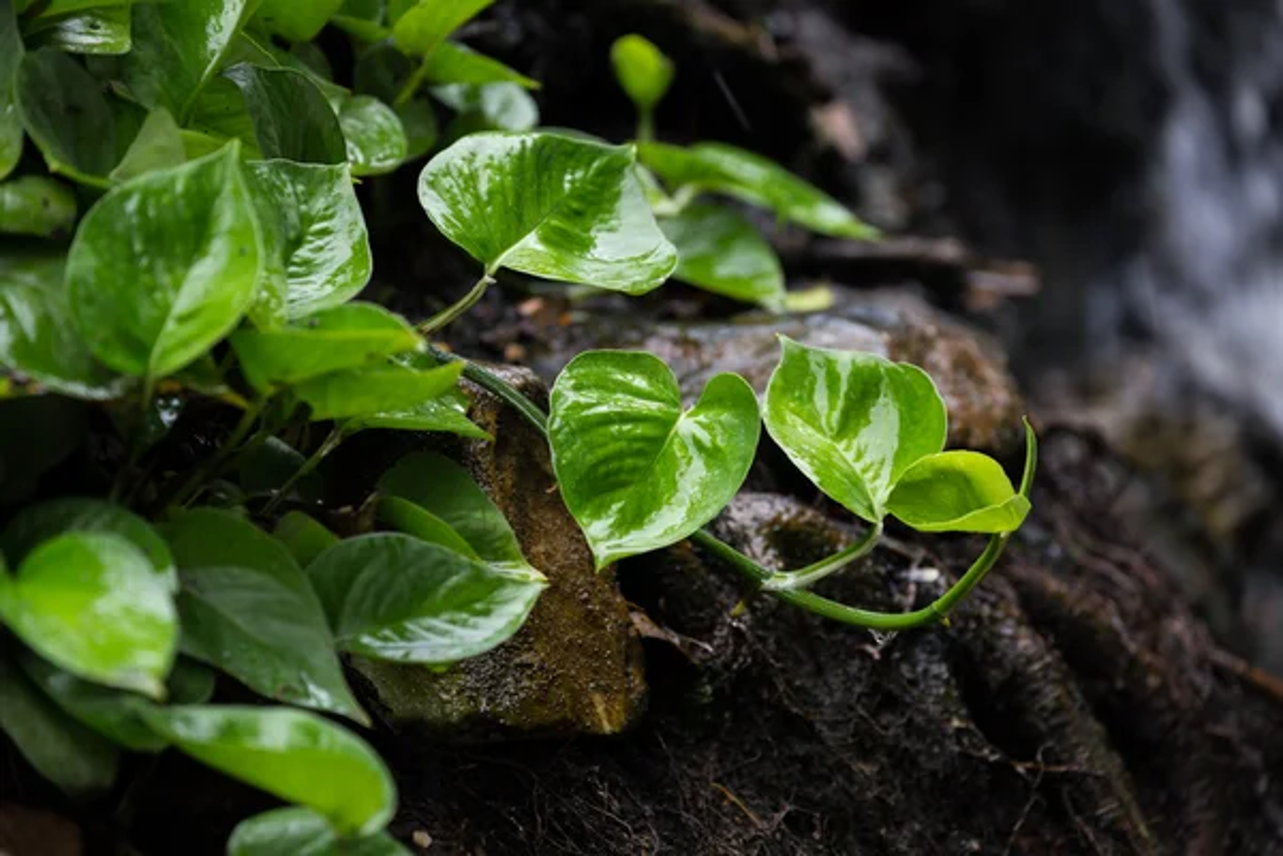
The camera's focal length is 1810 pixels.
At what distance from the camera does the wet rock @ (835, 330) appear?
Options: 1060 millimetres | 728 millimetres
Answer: 728 millimetres
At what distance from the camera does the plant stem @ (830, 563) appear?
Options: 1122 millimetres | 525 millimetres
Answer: 525 millimetres
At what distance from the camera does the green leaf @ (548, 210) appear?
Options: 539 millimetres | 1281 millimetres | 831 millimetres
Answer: 539 millimetres
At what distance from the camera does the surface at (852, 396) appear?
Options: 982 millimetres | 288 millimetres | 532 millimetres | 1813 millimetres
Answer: 532 millimetres
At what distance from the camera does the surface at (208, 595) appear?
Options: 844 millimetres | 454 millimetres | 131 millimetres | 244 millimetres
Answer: 454 millimetres
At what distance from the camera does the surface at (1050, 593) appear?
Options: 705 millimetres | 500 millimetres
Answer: 705 millimetres
